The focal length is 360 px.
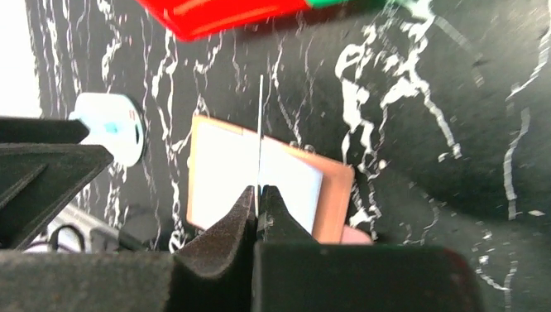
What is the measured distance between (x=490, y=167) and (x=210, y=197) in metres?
0.217

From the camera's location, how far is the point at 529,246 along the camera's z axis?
0.568 feet

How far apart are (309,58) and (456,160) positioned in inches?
4.36

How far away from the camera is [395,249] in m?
0.034

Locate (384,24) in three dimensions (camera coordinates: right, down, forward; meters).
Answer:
(0.062, -0.075, 0.202)

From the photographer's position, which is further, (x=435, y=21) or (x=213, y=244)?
(x=435, y=21)

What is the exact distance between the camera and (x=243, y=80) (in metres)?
0.279

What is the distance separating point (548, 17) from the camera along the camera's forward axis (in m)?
0.154

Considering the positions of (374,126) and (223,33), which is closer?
(374,126)

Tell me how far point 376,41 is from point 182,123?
0.659 ft

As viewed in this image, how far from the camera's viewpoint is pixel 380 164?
0.217 metres

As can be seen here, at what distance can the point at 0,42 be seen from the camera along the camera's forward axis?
55.6cm

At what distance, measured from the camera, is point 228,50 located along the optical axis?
0.285 metres

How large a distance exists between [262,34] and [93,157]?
14.1 centimetres

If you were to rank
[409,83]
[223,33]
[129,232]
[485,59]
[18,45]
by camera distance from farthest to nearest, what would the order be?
1. [18,45]
2. [129,232]
3. [223,33]
4. [409,83]
5. [485,59]

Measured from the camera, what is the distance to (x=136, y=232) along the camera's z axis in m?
0.435

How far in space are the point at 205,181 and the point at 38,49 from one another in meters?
0.424

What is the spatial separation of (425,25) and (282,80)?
0.333 feet

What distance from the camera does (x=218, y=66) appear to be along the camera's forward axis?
11.62 inches

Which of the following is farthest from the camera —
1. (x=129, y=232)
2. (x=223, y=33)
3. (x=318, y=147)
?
(x=129, y=232)

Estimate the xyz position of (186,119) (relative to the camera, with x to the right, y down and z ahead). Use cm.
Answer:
(-8.3, -3.4, 33.5)

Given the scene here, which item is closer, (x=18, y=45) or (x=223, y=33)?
(x=223, y=33)

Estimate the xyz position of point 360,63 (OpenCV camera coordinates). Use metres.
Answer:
(0.051, -0.056, 0.215)
